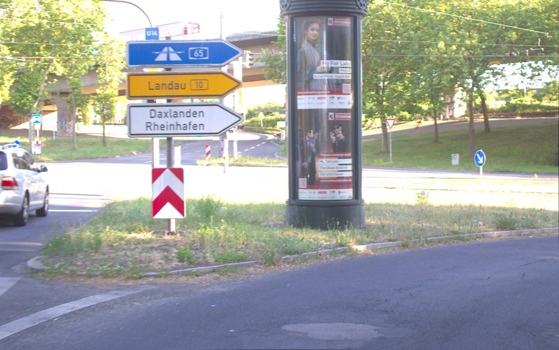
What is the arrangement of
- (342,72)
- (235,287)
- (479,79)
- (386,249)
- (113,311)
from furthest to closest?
1. (479,79)
2. (342,72)
3. (386,249)
4. (235,287)
5. (113,311)

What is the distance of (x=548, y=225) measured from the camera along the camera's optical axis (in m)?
21.7

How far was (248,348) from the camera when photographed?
320 inches

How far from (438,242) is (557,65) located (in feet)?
150

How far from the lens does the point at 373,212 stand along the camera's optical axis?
894 inches

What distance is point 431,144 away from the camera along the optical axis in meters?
78.0

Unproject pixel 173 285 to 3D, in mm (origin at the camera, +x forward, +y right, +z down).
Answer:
(11454, -1195, 1296)

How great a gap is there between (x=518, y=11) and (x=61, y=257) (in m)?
54.2

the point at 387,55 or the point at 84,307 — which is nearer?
the point at 84,307

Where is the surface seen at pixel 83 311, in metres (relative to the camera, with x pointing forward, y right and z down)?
(9.63, -1.87, 1.34)

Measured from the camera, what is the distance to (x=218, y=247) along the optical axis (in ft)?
46.0

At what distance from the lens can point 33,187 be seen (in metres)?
18.4

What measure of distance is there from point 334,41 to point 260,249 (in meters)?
5.63

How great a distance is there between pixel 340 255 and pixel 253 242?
4.80 ft

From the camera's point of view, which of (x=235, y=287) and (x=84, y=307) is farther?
(x=235, y=287)

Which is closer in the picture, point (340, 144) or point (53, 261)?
point (53, 261)

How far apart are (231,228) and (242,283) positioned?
4942 millimetres

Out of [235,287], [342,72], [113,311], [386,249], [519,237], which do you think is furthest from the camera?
[519,237]

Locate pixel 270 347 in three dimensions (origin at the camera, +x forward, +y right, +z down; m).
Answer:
(8.21, -0.06, 1.44)

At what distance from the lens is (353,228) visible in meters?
18.2

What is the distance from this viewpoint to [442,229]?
19403 mm

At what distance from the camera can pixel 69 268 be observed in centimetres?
1174

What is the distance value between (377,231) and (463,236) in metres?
1.94
